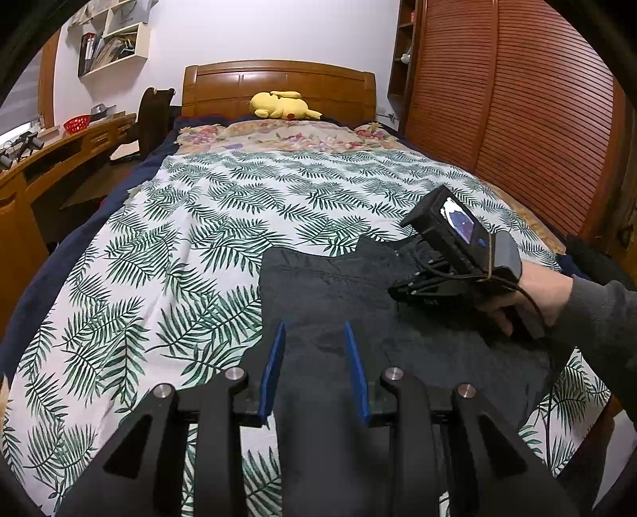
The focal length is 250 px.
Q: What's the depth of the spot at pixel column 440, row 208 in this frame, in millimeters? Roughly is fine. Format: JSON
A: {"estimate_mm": 206}
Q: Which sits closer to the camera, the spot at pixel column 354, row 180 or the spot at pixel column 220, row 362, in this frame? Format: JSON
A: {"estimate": "spot at pixel column 220, row 362"}
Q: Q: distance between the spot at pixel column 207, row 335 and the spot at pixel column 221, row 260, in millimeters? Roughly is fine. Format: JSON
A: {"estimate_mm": 133}
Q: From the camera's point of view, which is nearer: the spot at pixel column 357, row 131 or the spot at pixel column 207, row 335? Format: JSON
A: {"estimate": "spot at pixel column 207, row 335"}
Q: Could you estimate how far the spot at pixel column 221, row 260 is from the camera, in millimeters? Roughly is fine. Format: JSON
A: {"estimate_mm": 350}
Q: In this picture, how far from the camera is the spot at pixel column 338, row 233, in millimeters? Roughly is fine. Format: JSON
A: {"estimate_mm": 454}
